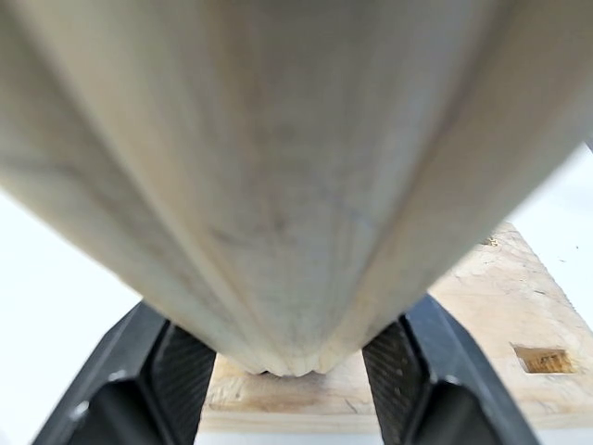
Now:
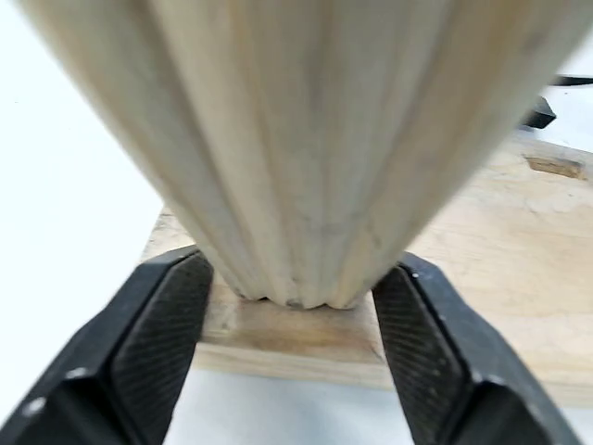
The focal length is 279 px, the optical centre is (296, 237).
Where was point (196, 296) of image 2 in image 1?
on the gripper
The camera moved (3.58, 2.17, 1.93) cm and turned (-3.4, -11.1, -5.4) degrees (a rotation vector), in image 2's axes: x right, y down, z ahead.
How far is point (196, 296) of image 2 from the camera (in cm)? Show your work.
In image 1: it moves with the camera, so can't triangulate
Depth by eye ≈ 8.3 cm
